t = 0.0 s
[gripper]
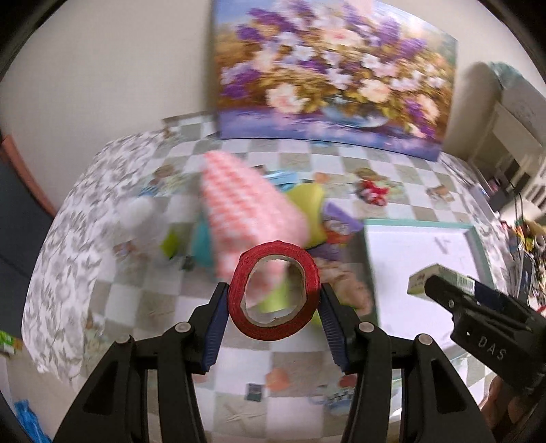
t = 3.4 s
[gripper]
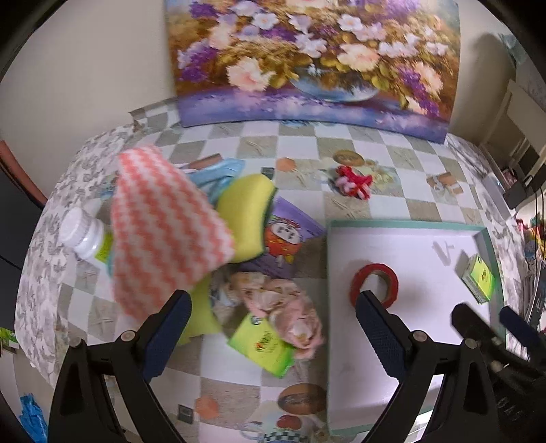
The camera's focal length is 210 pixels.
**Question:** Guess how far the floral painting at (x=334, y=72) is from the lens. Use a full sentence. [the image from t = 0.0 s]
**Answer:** In camera coordinates, the floral painting at (x=334, y=72) has a depth of 330 mm.

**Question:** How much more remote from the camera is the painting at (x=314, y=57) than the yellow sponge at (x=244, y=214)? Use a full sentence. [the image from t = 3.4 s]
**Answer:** The painting at (x=314, y=57) sits deeper in the scene than the yellow sponge at (x=244, y=214), by 60 mm.

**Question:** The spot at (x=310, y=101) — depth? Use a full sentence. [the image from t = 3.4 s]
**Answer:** Along the camera's viewing axis, the spot at (x=310, y=101) is 330 mm out.

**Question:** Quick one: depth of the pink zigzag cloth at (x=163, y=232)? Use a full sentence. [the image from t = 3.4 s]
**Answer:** The pink zigzag cloth at (x=163, y=232) appears at a camera distance of 143 mm.

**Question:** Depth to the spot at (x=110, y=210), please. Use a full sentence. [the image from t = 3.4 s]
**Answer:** Judging by eye, the spot at (x=110, y=210) is 294 mm from the camera.

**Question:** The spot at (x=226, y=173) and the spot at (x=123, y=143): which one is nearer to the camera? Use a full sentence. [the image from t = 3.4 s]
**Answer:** The spot at (x=226, y=173) and the spot at (x=123, y=143) differ in depth, and the closer of them is the spot at (x=226, y=173).

